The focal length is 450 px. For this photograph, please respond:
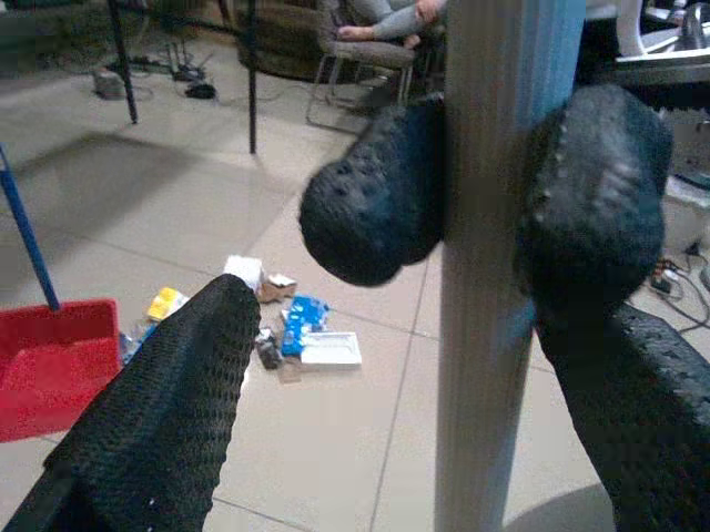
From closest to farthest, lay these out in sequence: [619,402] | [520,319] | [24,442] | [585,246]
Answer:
1. [585,246]
2. [619,402]
3. [520,319]
4. [24,442]

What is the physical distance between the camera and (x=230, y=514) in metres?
0.842

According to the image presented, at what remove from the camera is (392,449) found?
97.4cm

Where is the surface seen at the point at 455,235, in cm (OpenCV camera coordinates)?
(2.0, -0.5, 9.0)

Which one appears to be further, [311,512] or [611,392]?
[311,512]

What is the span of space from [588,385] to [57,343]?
1.185m

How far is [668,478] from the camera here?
60mm

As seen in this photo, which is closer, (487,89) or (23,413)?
(487,89)

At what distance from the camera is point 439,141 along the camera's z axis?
0.082 meters

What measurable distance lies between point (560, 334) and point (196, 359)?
6.5 centimetres

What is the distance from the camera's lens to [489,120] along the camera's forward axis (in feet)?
0.237

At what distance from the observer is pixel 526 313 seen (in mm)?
93

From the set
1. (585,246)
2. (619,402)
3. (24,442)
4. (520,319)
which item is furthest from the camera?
(24,442)

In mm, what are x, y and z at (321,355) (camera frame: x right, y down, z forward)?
(-90, 226, 1097)

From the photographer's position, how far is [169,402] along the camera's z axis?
0.062 m

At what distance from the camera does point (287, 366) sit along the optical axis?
1073 mm

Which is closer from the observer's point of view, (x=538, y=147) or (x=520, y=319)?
(x=538, y=147)

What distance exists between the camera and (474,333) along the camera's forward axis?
10.0 cm

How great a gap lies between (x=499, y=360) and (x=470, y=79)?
0.208ft

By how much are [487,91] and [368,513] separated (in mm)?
966

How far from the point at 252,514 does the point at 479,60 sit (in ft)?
3.147

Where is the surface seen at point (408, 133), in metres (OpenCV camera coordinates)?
(0.007, -0.019, 0.065)

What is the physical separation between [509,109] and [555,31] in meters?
0.011
